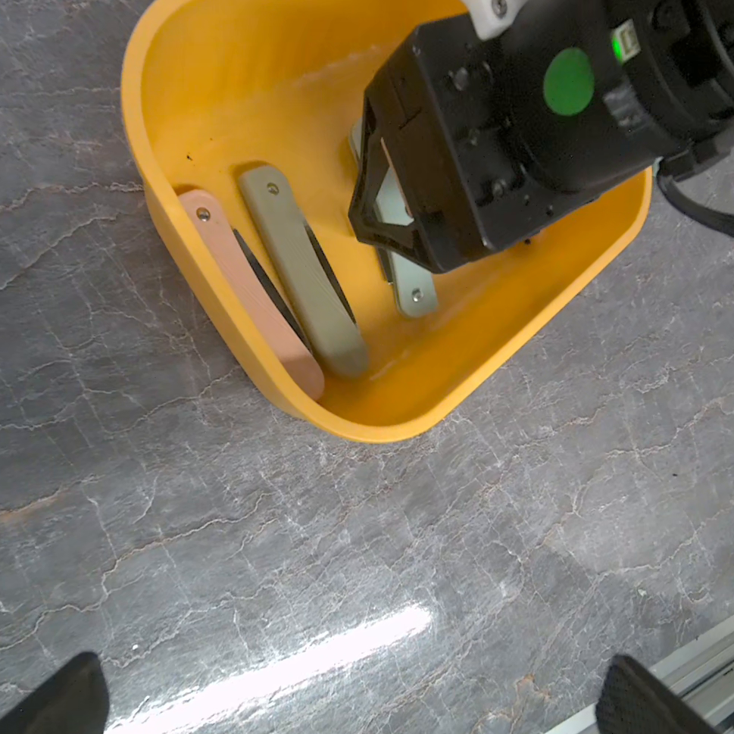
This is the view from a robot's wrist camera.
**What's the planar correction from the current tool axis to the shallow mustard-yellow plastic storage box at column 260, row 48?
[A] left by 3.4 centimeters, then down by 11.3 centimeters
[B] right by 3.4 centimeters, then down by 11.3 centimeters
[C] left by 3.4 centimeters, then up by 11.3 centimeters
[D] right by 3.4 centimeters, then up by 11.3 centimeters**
[C] left by 3.4 centimeters, then up by 11.3 centimeters

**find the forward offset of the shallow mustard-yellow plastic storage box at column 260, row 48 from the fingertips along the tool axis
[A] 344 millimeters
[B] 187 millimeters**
[B] 187 millimeters

